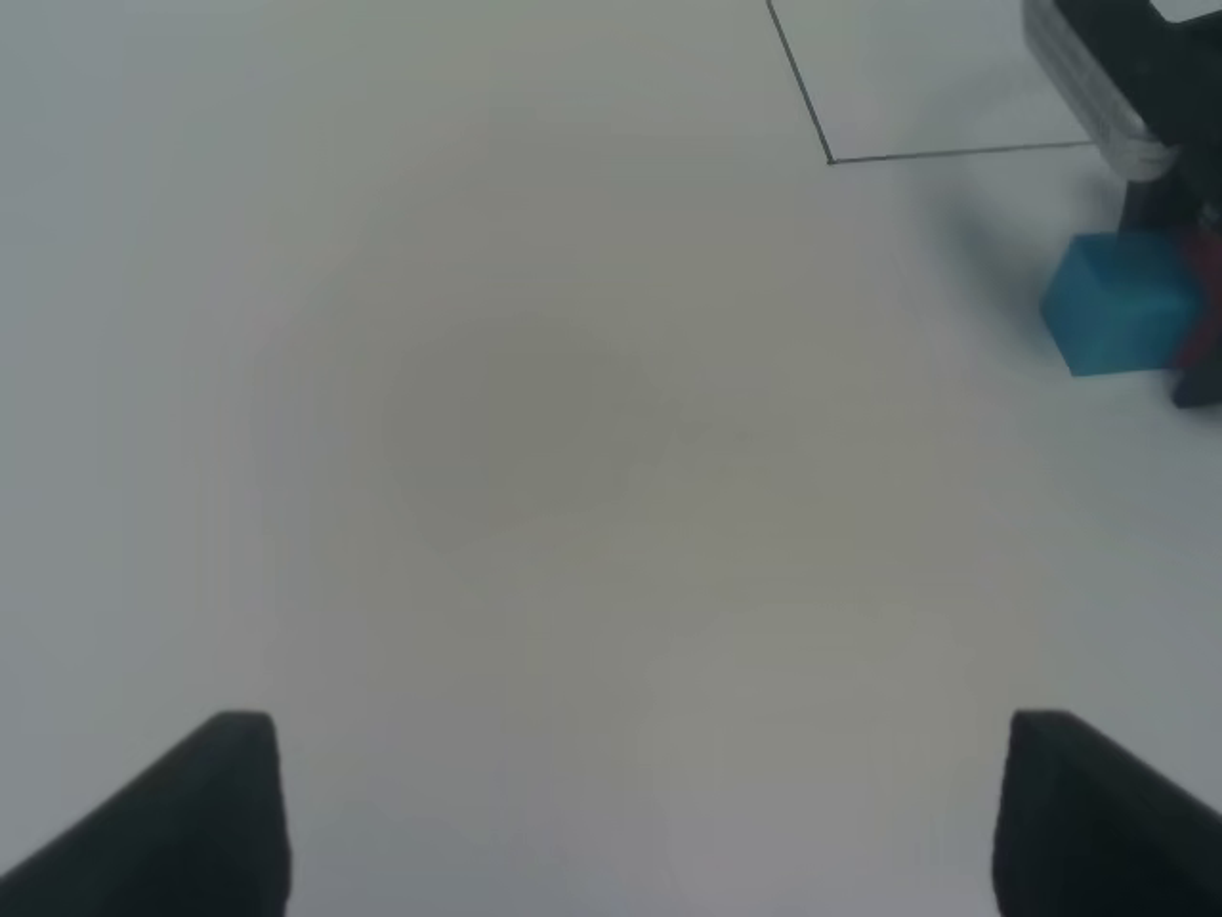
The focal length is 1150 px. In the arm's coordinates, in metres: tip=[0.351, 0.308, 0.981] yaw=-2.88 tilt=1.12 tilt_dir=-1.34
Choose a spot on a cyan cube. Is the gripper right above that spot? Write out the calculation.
Cyan cube: pixel (1117, 308)
Where the gripper would land: below the picture
Offset right in the picture ≈ 0.196 m
Offset up in the picture ≈ 0.269 m
Picture right, in the arm's axes = (cos(yaw), sin(yaw)) = (cos(-2.88), sin(-2.88)) = (-0.966, -0.259)
Picture up, in the arm's axes = (-sin(yaw), cos(yaw)) = (0.259, -0.966)
Move = offset right * picture right + offset up * picture up = 0.196 * (-0.966, -0.259) + 0.269 * (0.259, -0.966) = (-0.120, -0.311) m
Goal = tip + move = (0.351, 0.308) + (-0.120, -0.311) = (0.231, -0.003) m
Distance to move = sqrt((-0.120)^2 + (-0.311)^2) = 0.333 m
Lined up (within 0.02 m)? 0.333 >= 0.02, so no
